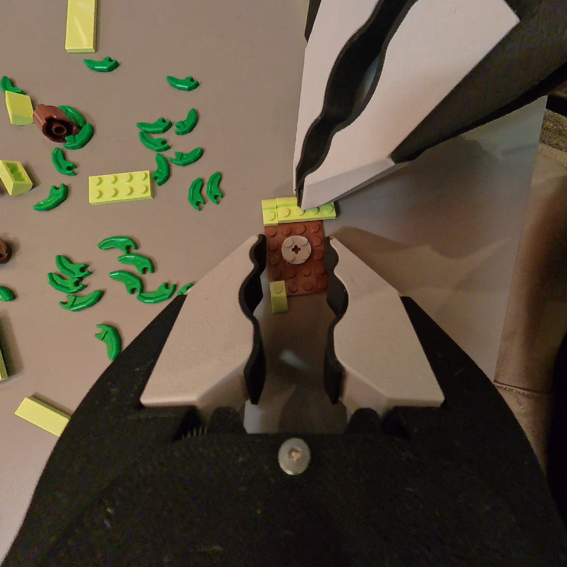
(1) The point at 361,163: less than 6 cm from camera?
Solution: No.
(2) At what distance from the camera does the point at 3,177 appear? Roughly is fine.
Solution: Its depth is about 15 cm.
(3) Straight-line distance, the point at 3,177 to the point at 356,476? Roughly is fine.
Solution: 21 cm
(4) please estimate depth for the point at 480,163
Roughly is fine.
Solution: The depth is 16 cm.
